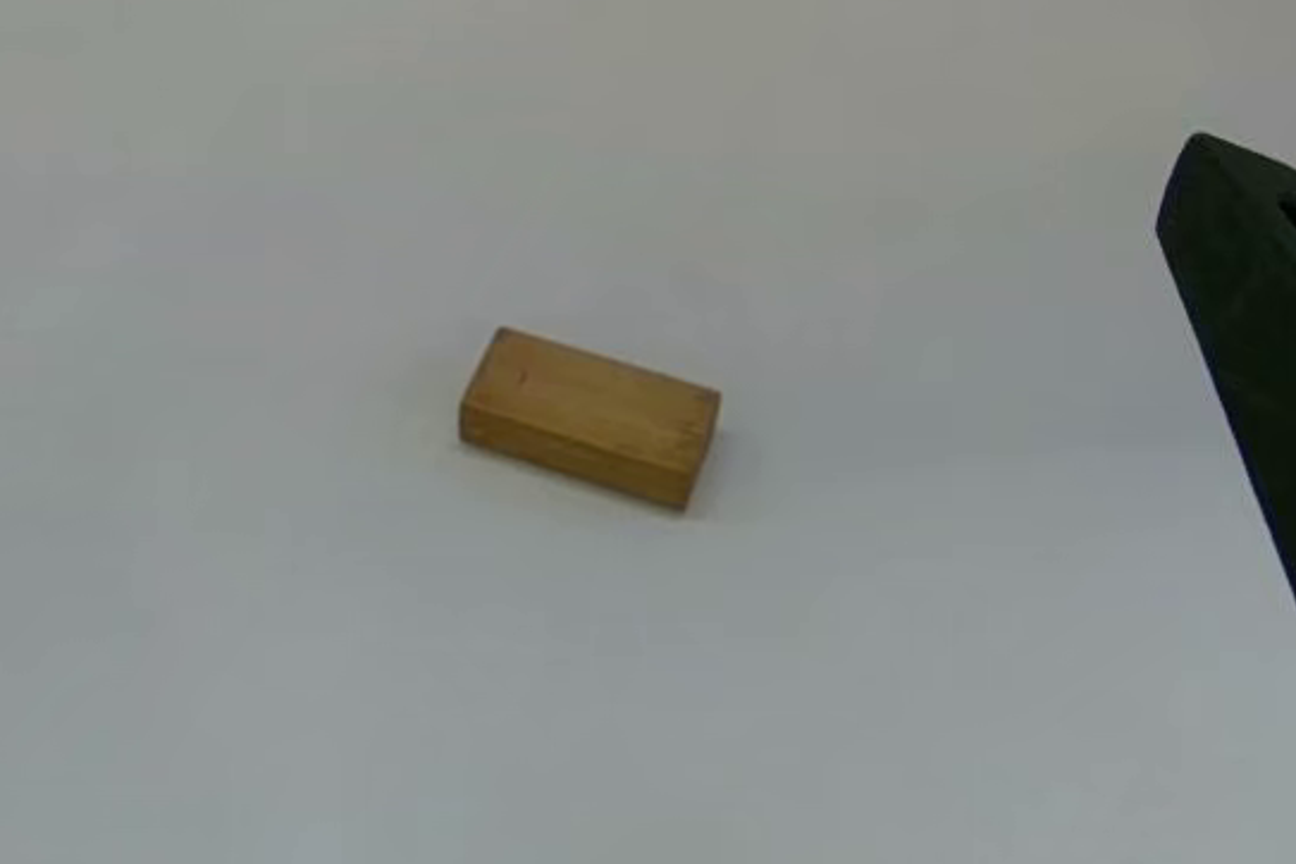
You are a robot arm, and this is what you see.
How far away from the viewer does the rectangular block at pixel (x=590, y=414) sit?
36 centimeters
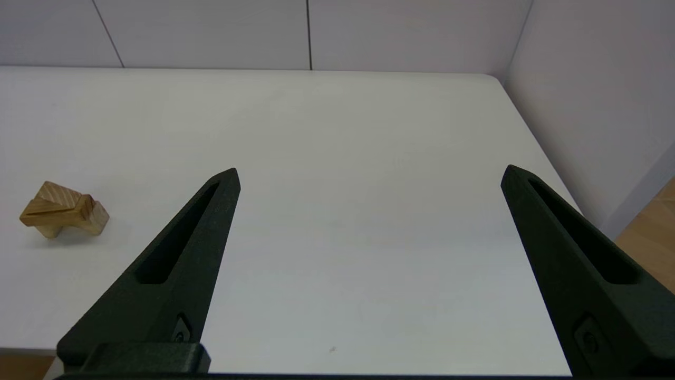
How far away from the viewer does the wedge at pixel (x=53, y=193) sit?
38 centimeters
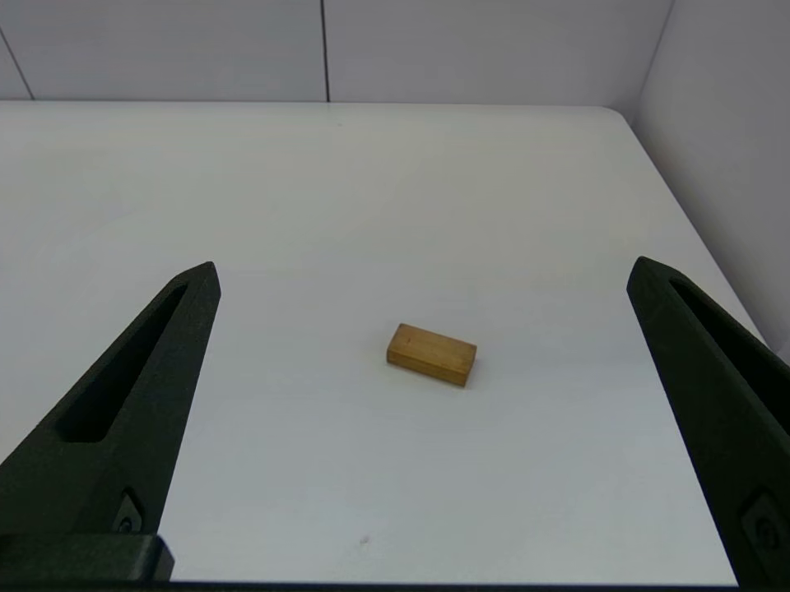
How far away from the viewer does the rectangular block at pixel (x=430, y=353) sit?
35 centimeters
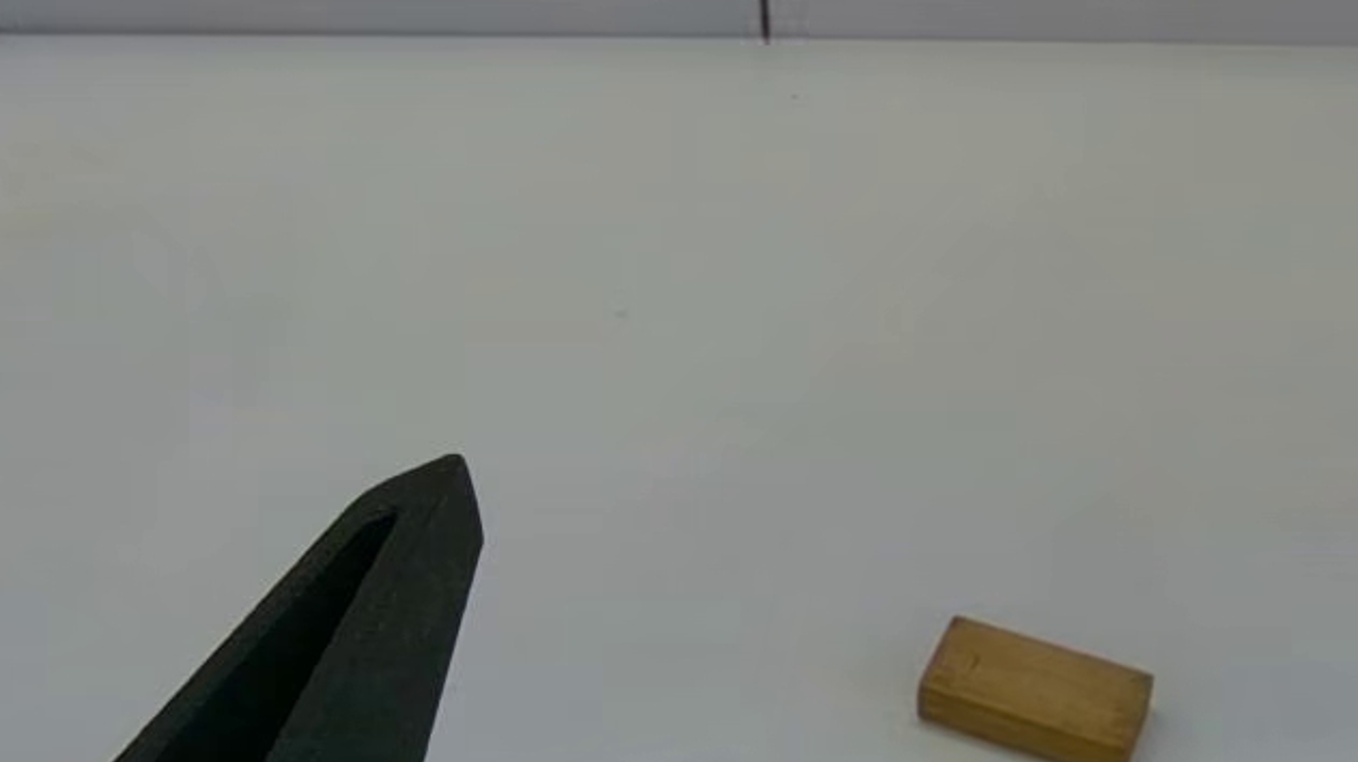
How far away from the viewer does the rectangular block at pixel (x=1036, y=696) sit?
35 centimeters
